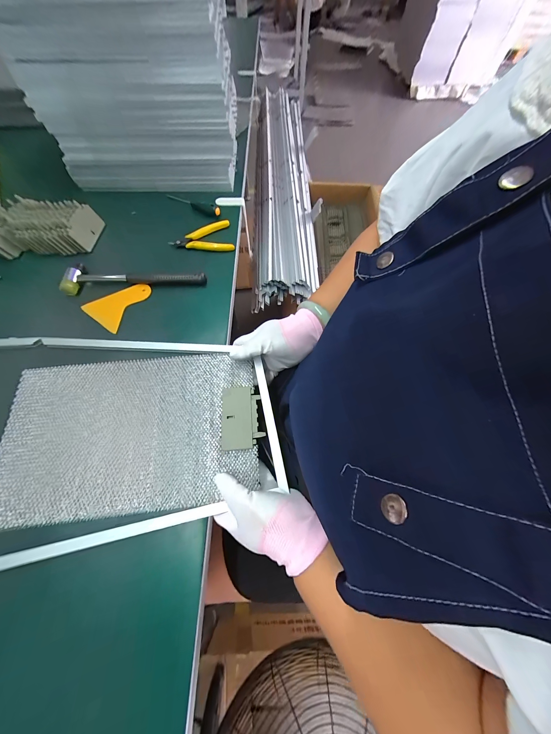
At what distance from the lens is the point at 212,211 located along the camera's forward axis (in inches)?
19.04

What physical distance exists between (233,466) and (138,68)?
63.8cm

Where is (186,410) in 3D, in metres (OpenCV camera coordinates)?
(-0.124, 0.061, 0.335)

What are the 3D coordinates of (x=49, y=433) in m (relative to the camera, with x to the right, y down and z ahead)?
(-0.302, 0.089, 0.319)

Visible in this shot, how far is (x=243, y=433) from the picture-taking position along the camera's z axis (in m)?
0.32

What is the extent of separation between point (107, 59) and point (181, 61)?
0.426 feet

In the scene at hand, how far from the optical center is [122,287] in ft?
1.38

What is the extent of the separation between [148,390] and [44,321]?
10.02 inches

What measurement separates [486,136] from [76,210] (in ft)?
1.94

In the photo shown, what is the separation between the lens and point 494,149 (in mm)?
148

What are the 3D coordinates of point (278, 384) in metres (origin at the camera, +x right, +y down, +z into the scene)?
(0.005, 0.028, 0.394)

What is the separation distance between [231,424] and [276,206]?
692 millimetres

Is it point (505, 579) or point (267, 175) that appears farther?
point (267, 175)

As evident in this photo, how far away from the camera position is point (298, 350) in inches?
13.26

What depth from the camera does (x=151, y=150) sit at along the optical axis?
470 millimetres

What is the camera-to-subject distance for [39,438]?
1.035ft

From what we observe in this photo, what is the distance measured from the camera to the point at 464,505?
0.11 meters

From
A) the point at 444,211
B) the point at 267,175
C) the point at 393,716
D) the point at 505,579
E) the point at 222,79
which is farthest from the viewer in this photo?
the point at 267,175

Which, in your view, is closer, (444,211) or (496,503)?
(496,503)

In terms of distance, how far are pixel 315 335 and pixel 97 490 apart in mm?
340

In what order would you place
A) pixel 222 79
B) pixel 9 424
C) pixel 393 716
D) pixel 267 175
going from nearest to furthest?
pixel 393 716
pixel 9 424
pixel 222 79
pixel 267 175

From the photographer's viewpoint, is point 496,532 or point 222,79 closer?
point 496,532

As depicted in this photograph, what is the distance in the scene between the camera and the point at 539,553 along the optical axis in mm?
89
